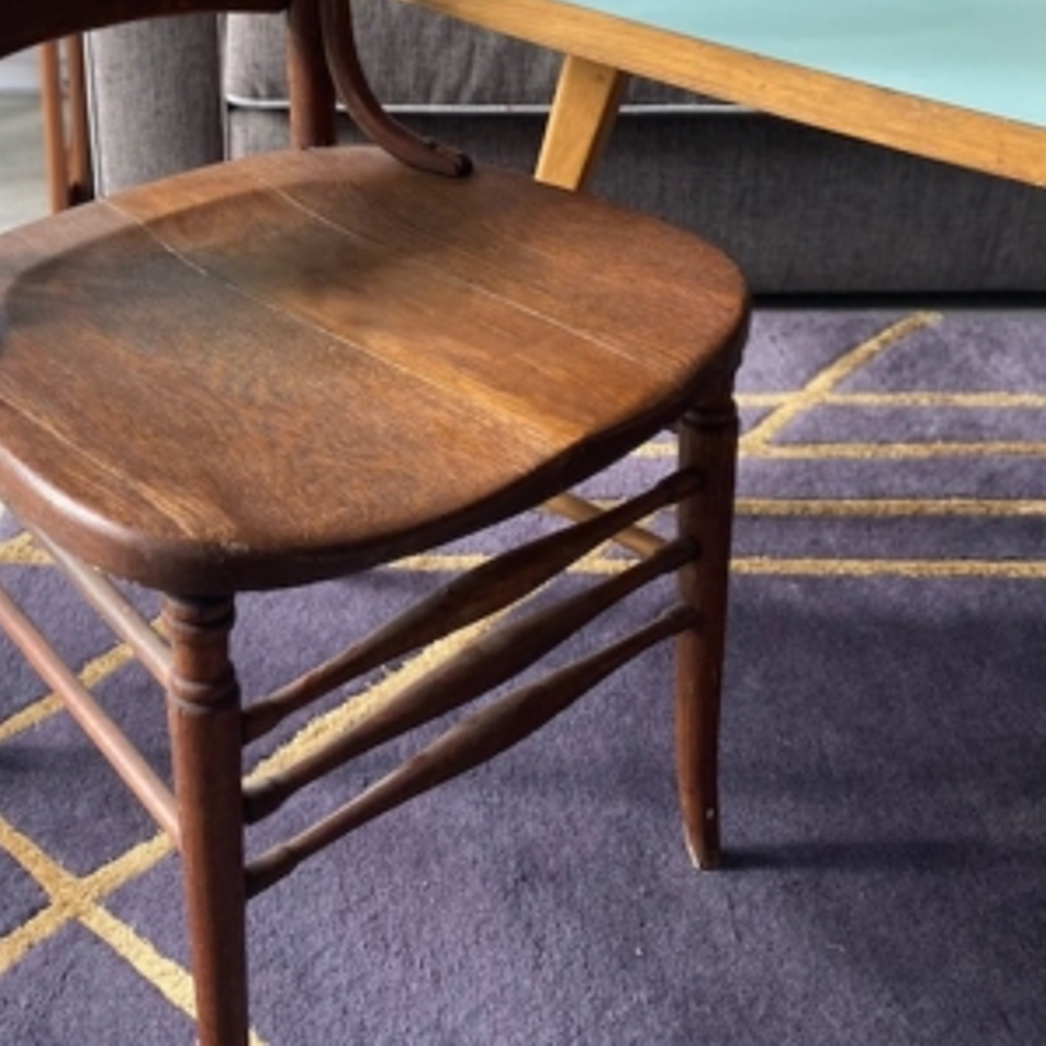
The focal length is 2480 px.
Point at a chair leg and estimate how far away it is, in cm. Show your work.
Location: (711, 606)
Endpoints: (697, 865), (718, 386)
Span in the image = √((718 - 697)² + (865 - 386)²) = 479 px
True span ≈ 31.9 cm
Distance = focal length × true span / span in the image = 2480 × 31.9 / 479 = 165.2 cm
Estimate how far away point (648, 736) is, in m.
1.806
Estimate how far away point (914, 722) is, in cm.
181.5
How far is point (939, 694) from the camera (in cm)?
183.4
